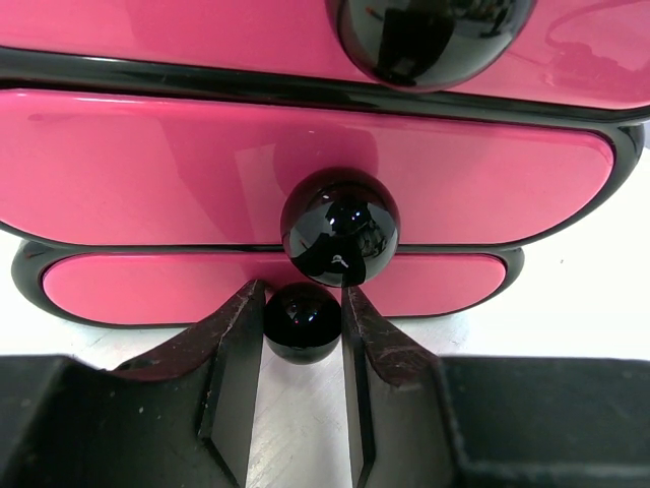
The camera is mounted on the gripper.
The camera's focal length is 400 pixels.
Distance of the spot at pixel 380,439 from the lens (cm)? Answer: 6.6
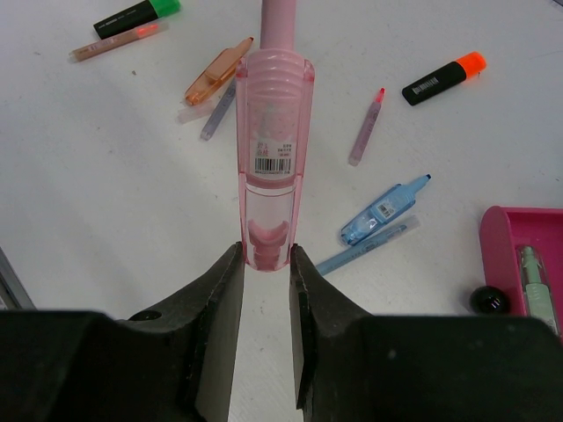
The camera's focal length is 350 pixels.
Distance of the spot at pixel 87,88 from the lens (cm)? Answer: 38.8
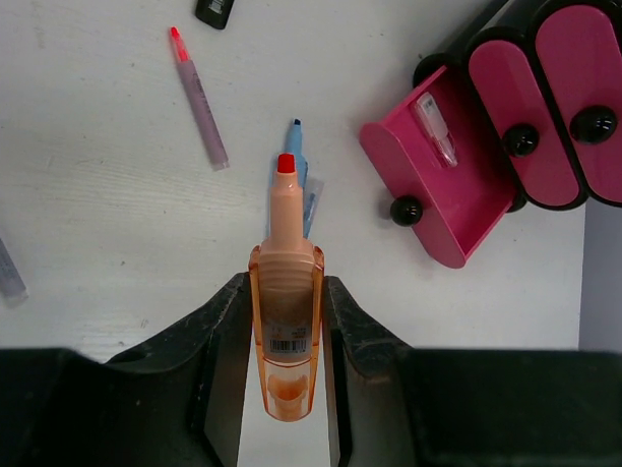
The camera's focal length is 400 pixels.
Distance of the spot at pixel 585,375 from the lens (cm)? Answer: 3.2
